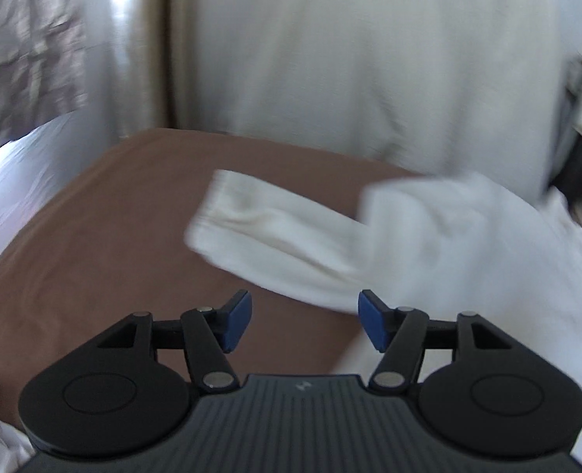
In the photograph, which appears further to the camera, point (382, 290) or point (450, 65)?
point (450, 65)

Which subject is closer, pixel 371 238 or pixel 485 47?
pixel 371 238

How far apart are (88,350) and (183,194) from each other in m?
0.293

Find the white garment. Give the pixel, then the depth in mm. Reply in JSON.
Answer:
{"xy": [474, 240], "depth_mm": 268}

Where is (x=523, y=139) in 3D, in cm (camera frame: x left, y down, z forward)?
(-55.2, -23.3, 50.2)

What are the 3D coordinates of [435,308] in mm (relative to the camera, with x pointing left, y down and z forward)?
(-124, 62, 224)

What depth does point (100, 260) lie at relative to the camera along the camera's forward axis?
261mm

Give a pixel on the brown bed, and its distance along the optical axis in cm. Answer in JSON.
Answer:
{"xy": [103, 240], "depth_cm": 28.0}

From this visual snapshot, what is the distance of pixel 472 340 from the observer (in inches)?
2.81

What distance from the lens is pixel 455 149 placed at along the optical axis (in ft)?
1.840

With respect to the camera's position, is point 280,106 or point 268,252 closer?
point 268,252

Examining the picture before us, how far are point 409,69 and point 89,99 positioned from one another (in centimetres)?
87.2

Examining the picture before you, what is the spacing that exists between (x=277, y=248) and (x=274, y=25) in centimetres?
56.8

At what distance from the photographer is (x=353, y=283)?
247 mm

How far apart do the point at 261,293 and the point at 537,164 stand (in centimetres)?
72.7

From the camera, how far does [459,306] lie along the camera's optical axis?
0.732 feet

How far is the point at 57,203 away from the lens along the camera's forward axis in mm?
304

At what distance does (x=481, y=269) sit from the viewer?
0.248 meters

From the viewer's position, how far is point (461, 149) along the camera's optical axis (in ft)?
1.845
